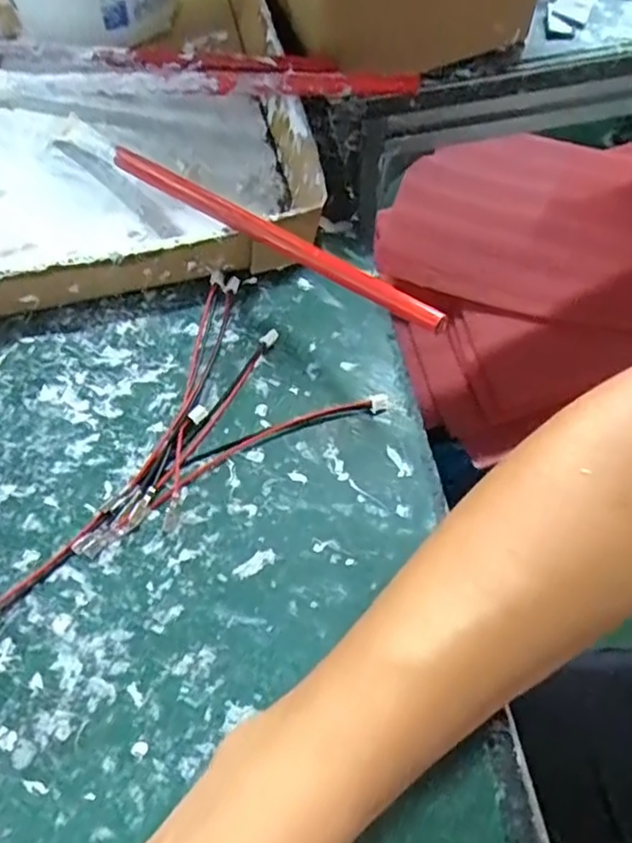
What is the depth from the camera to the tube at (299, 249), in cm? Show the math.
Edge pixels: (115, 151), (438, 324)
True size across the line of sight ~ 17.0 cm
Size in pixels = sqrt((438 - 115)**2 + (324 - 151)**2) = 366 px
Focal length ~ 640 px
Depth = focal length * true size / size in pixels = 640 * 17.0 / 366 = 29.7 cm
